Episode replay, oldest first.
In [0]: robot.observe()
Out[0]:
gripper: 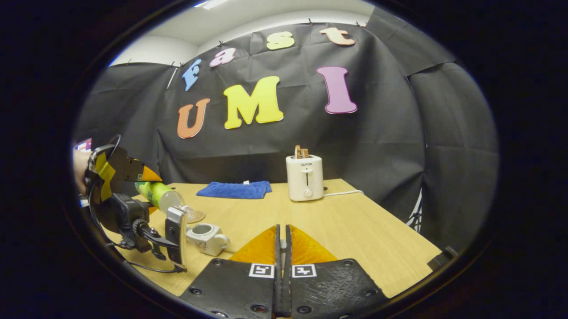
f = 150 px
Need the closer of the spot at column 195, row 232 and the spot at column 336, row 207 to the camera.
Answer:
the spot at column 195, row 232
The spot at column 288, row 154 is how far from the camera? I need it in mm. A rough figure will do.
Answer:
761 mm
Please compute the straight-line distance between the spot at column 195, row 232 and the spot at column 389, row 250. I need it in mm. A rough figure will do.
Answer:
369 mm
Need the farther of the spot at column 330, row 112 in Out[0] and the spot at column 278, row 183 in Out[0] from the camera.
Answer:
the spot at column 278, row 183 in Out[0]
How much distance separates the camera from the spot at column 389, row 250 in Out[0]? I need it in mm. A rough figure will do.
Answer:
162 mm
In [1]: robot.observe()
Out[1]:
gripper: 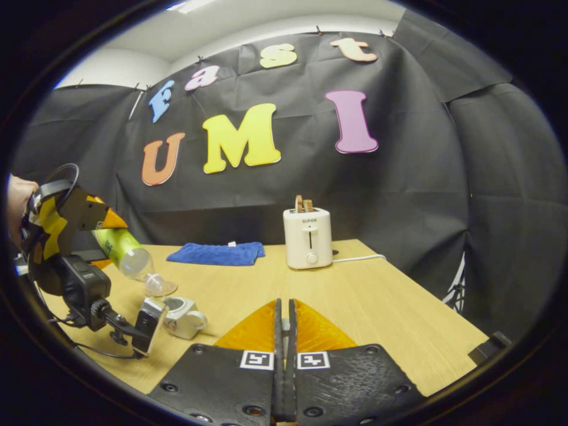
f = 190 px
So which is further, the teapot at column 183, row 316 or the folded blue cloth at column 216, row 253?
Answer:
the folded blue cloth
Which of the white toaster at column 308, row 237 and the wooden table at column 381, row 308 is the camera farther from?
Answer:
the white toaster
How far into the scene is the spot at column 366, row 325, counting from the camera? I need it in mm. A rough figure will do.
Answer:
225 mm
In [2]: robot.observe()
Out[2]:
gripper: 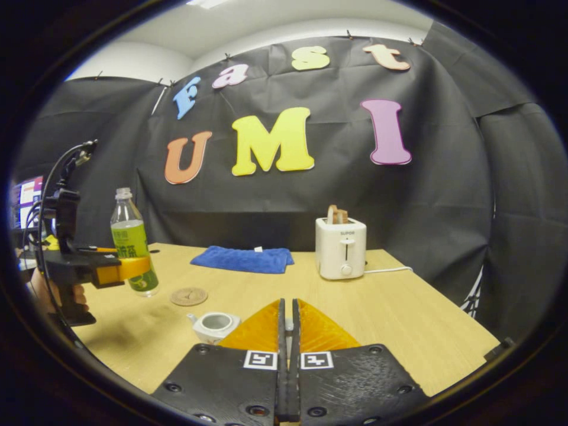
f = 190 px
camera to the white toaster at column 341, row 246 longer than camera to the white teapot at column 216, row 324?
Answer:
yes
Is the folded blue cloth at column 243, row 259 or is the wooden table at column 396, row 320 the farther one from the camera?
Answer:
the folded blue cloth
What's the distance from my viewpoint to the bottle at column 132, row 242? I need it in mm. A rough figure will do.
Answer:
217 mm
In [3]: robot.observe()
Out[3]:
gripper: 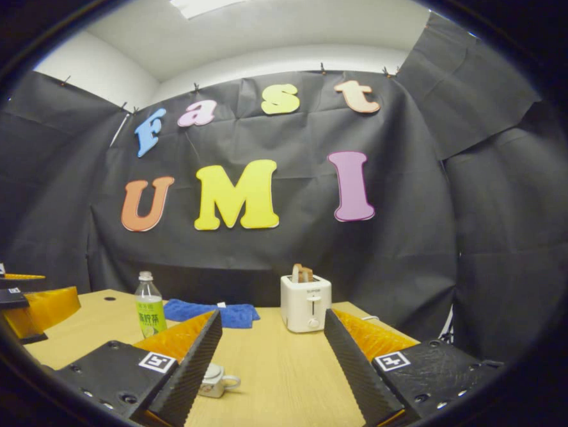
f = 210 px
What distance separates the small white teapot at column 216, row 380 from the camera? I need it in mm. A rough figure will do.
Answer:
185 mm
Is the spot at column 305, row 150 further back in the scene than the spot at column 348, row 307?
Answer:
yes
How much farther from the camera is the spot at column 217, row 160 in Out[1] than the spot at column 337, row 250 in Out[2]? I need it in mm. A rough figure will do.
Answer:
342 mm
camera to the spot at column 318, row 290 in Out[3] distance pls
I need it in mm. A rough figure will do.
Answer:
504 mm
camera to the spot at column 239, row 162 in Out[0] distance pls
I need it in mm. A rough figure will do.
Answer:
825 mm
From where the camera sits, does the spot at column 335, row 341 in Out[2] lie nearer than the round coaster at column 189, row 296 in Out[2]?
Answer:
yes
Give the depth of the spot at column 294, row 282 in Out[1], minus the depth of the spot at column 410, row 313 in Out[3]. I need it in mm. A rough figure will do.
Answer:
-205 mm
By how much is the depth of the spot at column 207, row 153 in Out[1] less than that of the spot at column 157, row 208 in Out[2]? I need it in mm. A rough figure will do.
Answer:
175 mm
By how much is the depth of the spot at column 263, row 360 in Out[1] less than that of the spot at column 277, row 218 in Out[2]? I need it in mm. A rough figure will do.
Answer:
738 mm
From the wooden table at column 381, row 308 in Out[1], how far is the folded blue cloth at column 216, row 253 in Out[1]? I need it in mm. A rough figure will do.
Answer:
576 mm
